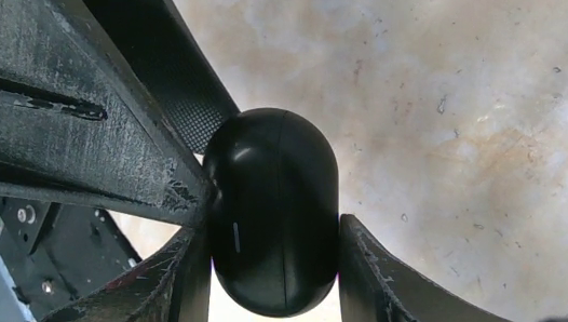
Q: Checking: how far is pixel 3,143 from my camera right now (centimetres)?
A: 12 cm.
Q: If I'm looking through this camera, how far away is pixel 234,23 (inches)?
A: 9 in.
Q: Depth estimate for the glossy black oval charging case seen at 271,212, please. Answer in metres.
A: 0.13 m.
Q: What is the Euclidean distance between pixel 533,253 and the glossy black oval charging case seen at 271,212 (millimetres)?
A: 100 mm.
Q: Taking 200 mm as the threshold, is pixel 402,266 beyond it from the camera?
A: No.
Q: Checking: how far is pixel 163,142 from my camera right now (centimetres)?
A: 12 cm.
